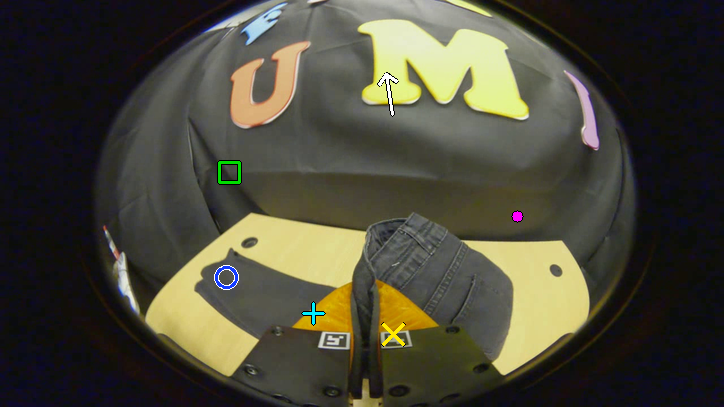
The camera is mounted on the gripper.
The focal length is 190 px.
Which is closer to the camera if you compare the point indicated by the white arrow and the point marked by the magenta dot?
point indicated by the white arrow

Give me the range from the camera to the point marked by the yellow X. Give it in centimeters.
6.1

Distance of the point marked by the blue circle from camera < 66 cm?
yes

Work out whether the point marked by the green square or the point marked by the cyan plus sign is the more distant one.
point marked by the green square

